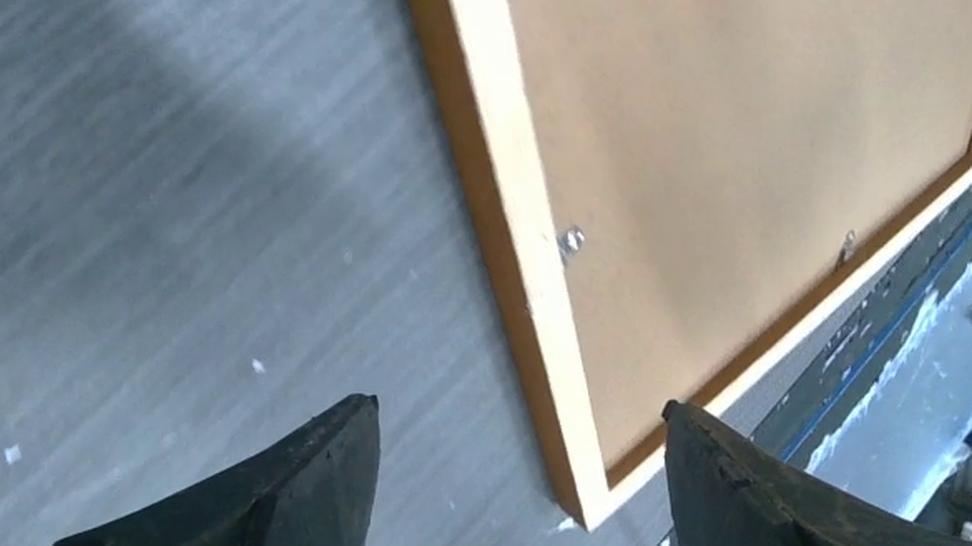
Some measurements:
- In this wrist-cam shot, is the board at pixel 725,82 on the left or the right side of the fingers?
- right
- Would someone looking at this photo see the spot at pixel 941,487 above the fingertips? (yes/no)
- no
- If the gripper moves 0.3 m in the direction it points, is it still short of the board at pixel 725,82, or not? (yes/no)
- no
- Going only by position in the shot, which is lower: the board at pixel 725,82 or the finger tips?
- the finger tips
